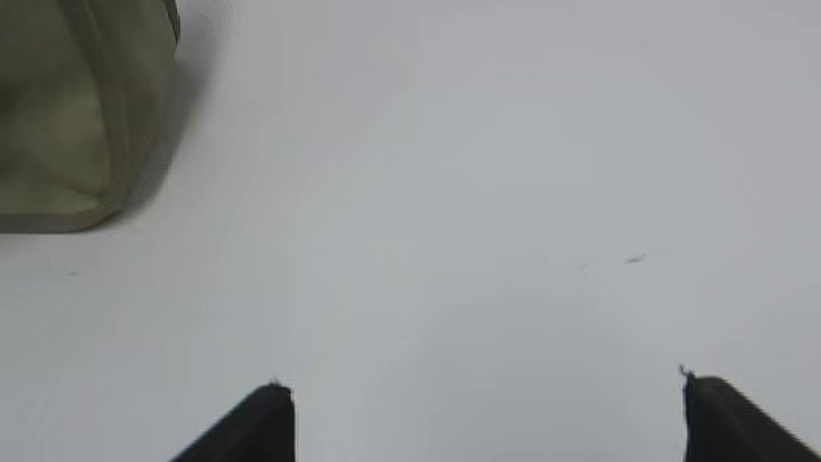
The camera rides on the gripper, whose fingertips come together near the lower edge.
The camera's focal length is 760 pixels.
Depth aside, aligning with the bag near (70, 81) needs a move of 20.4 centimetres to the left and 0.8 centimetres up.
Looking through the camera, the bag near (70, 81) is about 38.1 centimetres away.
